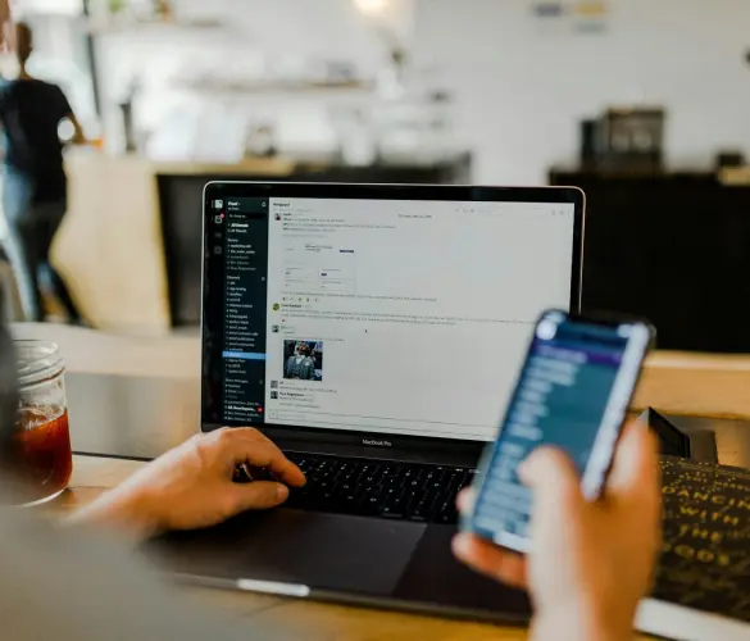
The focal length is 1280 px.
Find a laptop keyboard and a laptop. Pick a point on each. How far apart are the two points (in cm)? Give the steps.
Laptop keyboard: pixel (380, 487), depth ~ 93.6 cm
Laptop: pixel (369, 374), depth ~ 98.5 cm
Offset in the image plane ~ 8.1 cm
Depth offset = 98.5 - 93.6 = 4.9 cm
Straight-line distance = sqrt(offset in the image plane**2 + depth offset**2) = sqrt(8.1**2 + 4.9**2) = 9.5 cm
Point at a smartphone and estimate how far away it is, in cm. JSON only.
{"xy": [559, 416], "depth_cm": 74.3}
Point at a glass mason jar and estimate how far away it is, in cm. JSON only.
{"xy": [41, 422], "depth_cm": 93.0}
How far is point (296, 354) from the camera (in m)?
1.00
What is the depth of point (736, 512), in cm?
81.8
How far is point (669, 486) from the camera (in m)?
0.86
